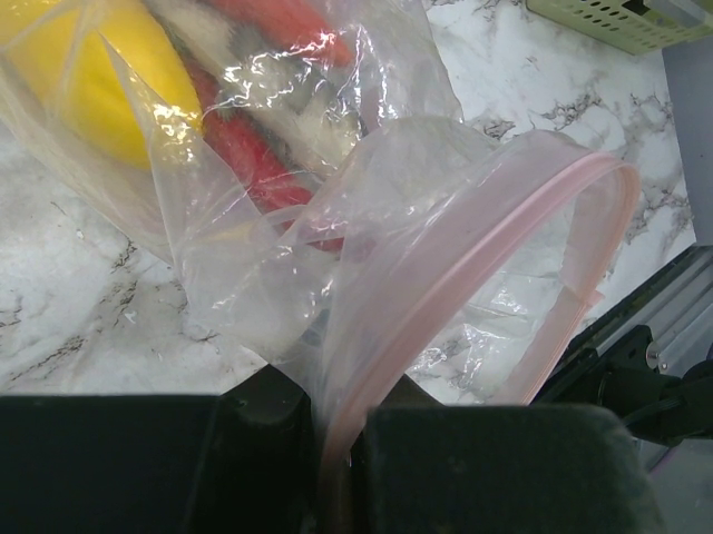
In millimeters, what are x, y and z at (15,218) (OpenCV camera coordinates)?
(-155, -24, 194)

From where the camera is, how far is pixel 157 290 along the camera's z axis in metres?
0.23

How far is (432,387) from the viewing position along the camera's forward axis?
0.32 metres

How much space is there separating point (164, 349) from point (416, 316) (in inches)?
7.58

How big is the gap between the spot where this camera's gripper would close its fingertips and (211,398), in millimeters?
115

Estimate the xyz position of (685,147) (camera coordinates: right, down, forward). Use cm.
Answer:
(40.4, -15.5, 53.4)

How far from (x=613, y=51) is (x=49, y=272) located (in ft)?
1.76

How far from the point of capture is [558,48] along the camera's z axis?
0.41 meters

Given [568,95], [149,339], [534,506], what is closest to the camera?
[534,506]

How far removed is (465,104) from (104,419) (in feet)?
1.16

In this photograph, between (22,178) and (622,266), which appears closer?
(22,178)

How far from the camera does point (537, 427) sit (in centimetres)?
3.2

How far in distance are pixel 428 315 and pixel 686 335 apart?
61.1cm

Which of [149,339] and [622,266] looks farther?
[622,266]

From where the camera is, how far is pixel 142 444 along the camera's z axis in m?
0.03

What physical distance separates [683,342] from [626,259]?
16.1 cm

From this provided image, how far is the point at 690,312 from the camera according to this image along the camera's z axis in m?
0.54

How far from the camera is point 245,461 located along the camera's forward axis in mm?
40

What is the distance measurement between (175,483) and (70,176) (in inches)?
8.48

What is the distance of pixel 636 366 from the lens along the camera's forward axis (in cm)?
45.7

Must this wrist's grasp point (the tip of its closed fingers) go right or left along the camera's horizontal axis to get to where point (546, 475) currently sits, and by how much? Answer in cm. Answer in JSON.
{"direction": "right", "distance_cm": 1.9}

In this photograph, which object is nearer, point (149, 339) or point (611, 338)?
point (149, 339)

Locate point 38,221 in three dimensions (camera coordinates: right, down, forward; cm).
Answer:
(-14.8, -2.3, 19.9)

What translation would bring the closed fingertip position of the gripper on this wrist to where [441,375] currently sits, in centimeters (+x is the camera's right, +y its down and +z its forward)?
(6.8, 5.9, 17.8)

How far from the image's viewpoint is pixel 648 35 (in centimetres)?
42.4

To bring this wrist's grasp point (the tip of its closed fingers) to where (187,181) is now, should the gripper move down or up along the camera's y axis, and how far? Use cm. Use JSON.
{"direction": "up", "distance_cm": 5.8}

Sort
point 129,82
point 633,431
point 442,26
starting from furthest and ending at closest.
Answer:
point 633,431
point 442,26
point 129,82
